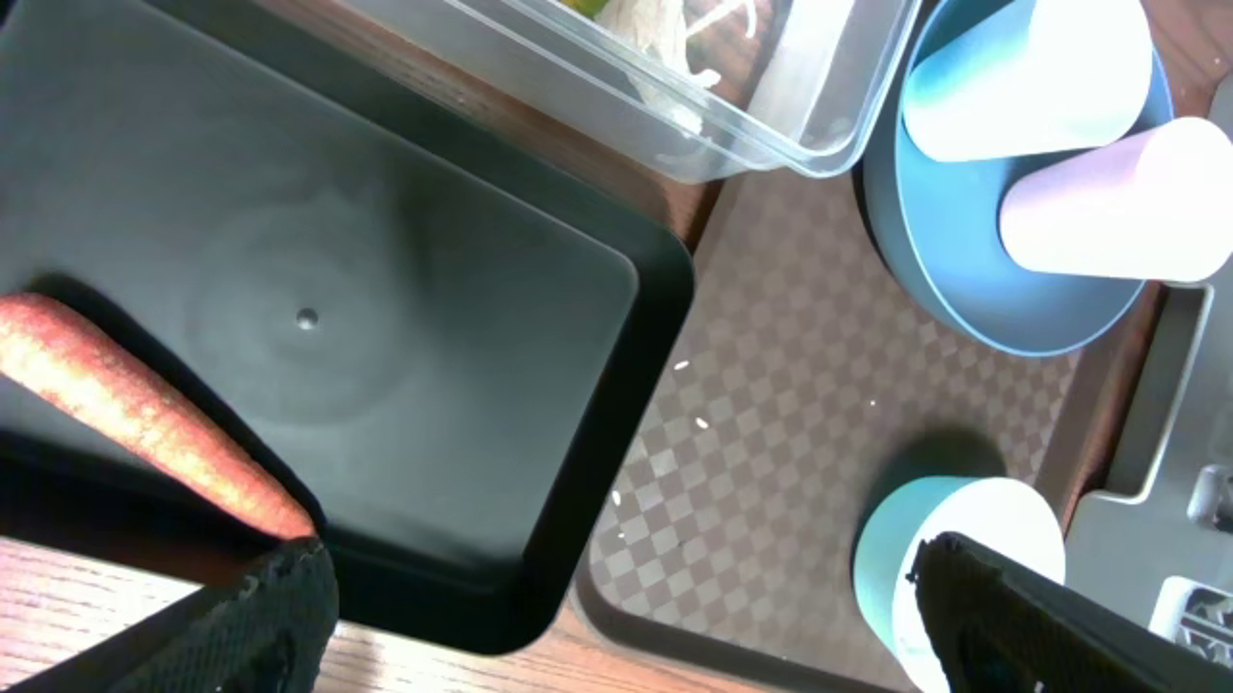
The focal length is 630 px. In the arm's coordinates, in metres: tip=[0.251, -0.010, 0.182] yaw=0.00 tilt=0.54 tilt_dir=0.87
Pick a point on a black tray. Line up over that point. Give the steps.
Black tray: pixel (405, 305)
Where the gripper would land: (461, 401)
Gap right in the image ~ -0.023 m
Gap up in the image ~ 0.042 m
Image right, in the arm's axes = (cos(yaw), sin(yaw)) = (cos(0.00), sin(0.00)) = (1.000, 0.000)
Image up, in the arm's axes = (-sin(yaw), cos(yaw)) = (0.000, 1.000)
Move = gap right * image right + gap up * image up = -0.023 * (1.000, 0.000) + 0.042 * (0.000, 1.000) = (-0.023, 0.042) m
New position = tip + move = (0.251, -0.010) + (-0.023, 0.042) = (0.228, 0.032) m
Length of the move = sqrt((-0.023)**2 + 0.042**2) = 0.048 m
Lined up to begin with (within 0.02 m)? 0.048 >= 0.02, so no
